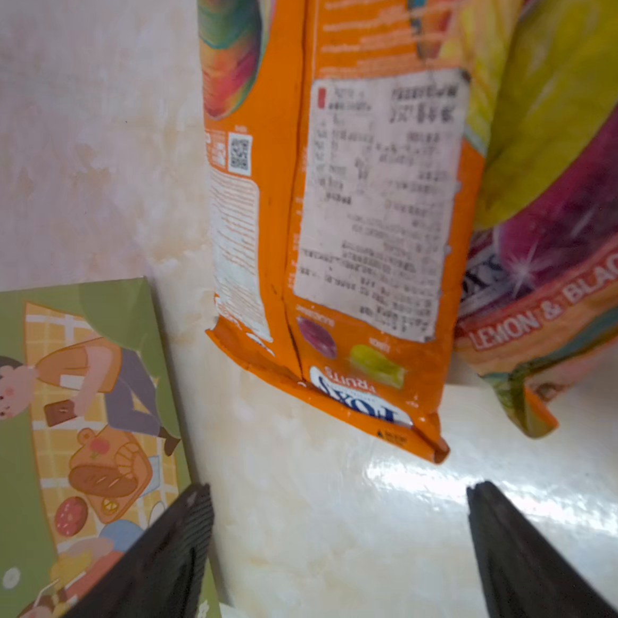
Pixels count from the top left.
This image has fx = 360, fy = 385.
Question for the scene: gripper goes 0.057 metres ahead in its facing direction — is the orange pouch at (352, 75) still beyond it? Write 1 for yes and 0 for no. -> 0
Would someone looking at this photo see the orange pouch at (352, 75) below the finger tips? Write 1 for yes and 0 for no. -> 0
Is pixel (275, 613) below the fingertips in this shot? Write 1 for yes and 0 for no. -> 1
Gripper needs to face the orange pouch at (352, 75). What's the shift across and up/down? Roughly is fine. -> right: 0.01 metres / up: 0.09 metres
